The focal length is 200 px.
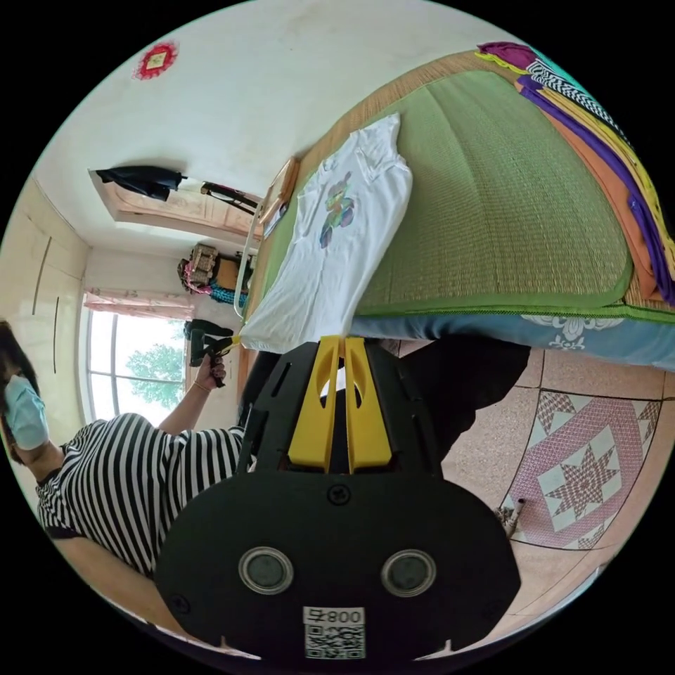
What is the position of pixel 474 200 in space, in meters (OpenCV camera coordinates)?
(0.209, -0.220, 0.210)

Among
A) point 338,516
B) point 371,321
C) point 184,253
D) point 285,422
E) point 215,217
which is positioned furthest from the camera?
point 184,253

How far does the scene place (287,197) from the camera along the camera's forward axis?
87.9cm

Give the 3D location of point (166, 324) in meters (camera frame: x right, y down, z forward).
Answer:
(-2.766, -0.316, 2.444)

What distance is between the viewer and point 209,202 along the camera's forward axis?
1.328 metres

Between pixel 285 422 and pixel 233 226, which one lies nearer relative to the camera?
pixel 285 422

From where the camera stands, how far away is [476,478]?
581mm

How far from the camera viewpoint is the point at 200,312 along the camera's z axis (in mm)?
2643

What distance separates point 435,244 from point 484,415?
27.68 inches

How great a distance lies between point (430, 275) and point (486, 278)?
0.088 m

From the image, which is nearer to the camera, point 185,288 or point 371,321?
point 371,321

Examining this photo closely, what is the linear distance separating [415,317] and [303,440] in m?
0.284

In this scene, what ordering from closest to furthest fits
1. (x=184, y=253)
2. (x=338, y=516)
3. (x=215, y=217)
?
(x=338, y=516) → (x=215, y=217) → (x=184, y=253)

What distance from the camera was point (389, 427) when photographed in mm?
68

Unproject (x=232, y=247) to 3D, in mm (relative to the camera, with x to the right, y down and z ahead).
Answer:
(-1355, -1229, 2135)

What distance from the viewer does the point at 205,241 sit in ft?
6.317

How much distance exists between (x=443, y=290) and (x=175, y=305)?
3363 mm

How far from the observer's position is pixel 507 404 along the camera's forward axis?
1.809 ft

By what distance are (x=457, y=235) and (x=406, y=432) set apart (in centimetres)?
30.3

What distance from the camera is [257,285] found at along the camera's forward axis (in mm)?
1073

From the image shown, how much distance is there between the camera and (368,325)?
15.94 inches

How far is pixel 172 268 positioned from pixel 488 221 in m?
3.584

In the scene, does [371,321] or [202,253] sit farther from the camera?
[202,253]
